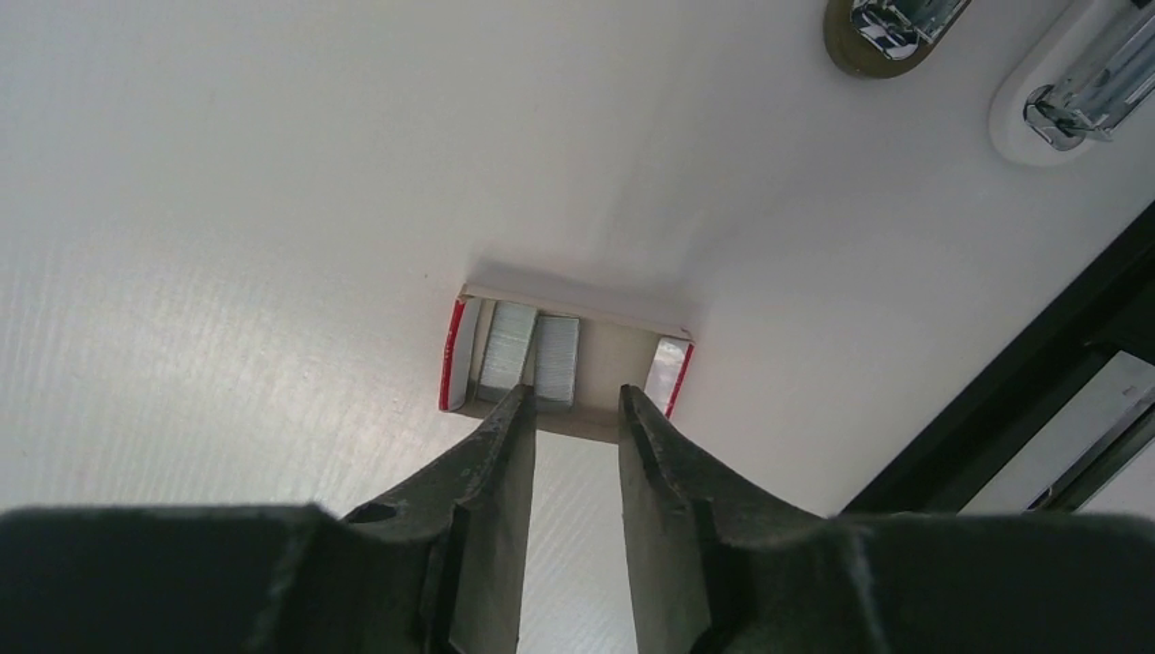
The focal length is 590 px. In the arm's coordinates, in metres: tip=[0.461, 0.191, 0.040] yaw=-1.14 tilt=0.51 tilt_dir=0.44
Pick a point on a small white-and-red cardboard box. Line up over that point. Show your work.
Small white-and-red cardboard box: at (635, 350)
Where the gripper would land: (575, 349)
Error right in the image ≈ 0.017 m
Error up in the image ≈ 0.000 m
Image right, in the arm's axes = (cos(yaw), sin(yaw)) = (cos(-1.14), sin(-1.14)) = (0.418, -0.909)
Image up, in the arm's axes = (-sin(yaw), cos(yaw)) = (0.909, 0.418)
Move = error right * image right + error up * image up = 0.017 * (0.418, -0.909) + 0.000 * (0.909, 0.418) = (0.007, -0.015) m
Goal = tip + move = (0.461, 0.191) + (0.007, -0.015) = (0.468, 0.176) m
Length of the move = sqrt(0.007^2 + (-0.015)^2) = 0.017 m
Lined up to begin with (within 0.02 m)? 0.017 < 0.02, so yes
